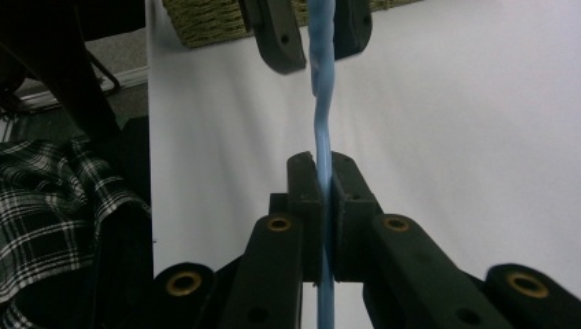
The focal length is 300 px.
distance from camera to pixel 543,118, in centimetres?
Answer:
approximately 26.0 cm
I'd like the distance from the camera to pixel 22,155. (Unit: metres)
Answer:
approximately 0.336 m
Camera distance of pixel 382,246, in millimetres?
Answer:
approximately 69 mm
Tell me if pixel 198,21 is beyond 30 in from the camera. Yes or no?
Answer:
no
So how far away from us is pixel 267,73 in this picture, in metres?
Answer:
approximately 0.309 m
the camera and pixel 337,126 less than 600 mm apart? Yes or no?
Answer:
yes
